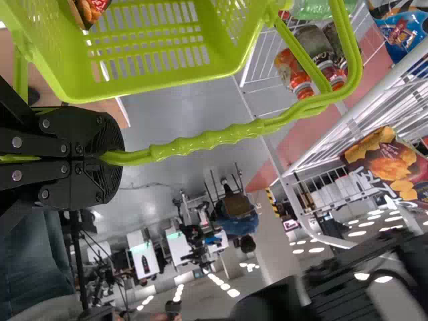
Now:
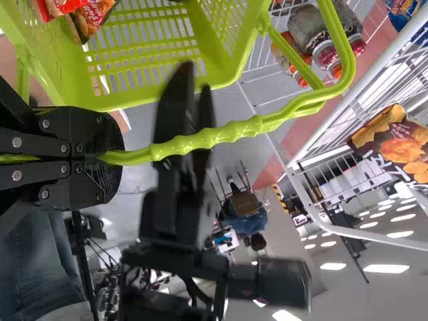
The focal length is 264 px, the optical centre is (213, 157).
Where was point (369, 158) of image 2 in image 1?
[359, 173]
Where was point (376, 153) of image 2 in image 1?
[366, 169]
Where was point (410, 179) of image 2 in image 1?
[396, 196]
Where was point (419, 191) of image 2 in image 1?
[404, 207]
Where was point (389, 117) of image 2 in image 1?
[380, 137]
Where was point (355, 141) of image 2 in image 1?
[347, 156]
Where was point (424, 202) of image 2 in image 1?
[408, 217]
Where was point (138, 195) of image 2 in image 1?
[132, 191]
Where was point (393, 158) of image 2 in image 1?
[381, 175]
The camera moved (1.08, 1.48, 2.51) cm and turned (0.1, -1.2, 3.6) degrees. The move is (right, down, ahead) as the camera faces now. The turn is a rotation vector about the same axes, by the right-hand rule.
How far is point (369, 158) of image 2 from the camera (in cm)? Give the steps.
Same point in image 1: (359, 173)
Lens distortion: small
Corrected for the turn = (359, 173) rotated by (-0.1, 1.2, -3.6) degrees = (367, 164)
Shift in y = 164 - 158 = 6 px, too small to triangulate
Estimated depth ≈ 55.5 cm
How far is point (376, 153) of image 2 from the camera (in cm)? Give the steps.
Same point in image 1: (366, 169)
Lens distortion: small
Corrected for the turn = (366, 169) rotated by (-0.1, 1.2, -3.6) degrees = (374, 160)
Shift in y = 160 - 153 = 7 px, too small to triangulate
Estimated depth ≈ 53.7 cm
